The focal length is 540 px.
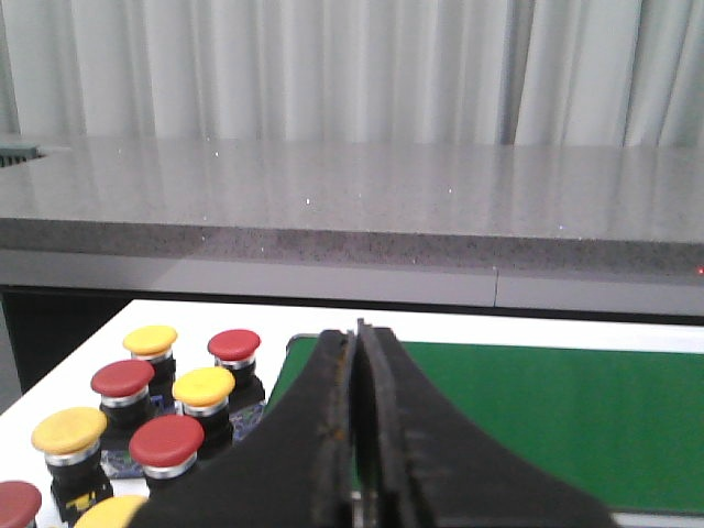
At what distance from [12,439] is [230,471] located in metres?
0.434

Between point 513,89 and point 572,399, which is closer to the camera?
point 572,399

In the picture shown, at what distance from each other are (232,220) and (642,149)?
0.811 m

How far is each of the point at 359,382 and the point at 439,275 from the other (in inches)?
19.49

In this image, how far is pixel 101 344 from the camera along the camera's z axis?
538 mm

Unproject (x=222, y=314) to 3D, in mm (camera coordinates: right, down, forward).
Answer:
(-144, 80, 601)

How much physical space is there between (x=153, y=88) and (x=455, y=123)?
0.625 m

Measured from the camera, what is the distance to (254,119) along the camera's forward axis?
1146 millimetres

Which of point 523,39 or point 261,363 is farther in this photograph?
point 523,39

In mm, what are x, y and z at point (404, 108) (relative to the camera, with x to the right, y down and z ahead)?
(106, -275, 1117)

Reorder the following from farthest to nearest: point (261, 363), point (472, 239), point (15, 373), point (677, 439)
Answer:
point (15, 373) > point (472, 239) > point (261, 363) > point (677, 439)

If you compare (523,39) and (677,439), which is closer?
(677,439)

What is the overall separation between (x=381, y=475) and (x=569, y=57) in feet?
3.657

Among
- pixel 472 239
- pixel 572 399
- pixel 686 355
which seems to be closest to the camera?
pixel 572 399

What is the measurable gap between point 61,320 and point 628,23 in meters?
1.036

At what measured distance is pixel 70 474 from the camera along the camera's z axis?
0.302 metres

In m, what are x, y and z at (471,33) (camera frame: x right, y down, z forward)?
(0.229, -0.402, 1.053)

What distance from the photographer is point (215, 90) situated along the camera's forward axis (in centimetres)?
111.7

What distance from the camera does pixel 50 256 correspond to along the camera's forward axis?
0.633 m

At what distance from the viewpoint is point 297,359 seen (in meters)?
0.383

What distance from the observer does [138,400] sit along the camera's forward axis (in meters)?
0.353

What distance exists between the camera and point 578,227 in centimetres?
58.7

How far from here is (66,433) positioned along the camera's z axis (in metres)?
0.299
